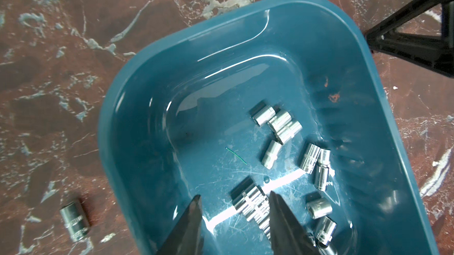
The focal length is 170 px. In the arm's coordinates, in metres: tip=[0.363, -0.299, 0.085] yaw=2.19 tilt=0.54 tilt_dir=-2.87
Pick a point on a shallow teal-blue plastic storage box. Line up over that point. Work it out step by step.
Shallow teal-blue plastic storage box: at (284, 52)
Going straight down, the gripper lands at: (222, 165)
Gap right in the picture ≈ 0.057 m
Gap up in the picture ≈ 0.098 m
Picture right, in the arm's axes = (cos(yaw), sin(yaw)) = (cos(2.19), sin(2.19)) = (-0.580, 0.814)
Picture up, in the arm's axes = (-sin(yaw), cos(yaw)) = (-0.814, -0.580)
Move = gap right × picture right + gap up × picture up = 0.057 × (-0.580, 0.814) + 0.098 × (-0.814, -0.580) = (-0.113, -0.010) m
New position = tip + move = (0.363, -0.299) + (-0.113, -0.010) = (0.250, -0.309) m
Length of the move = √((-0.113)² + (-0.010)²) = 0.113 m
Lined up before moving (within 0.02 m)? 0.113 ≥ 0.02, so no
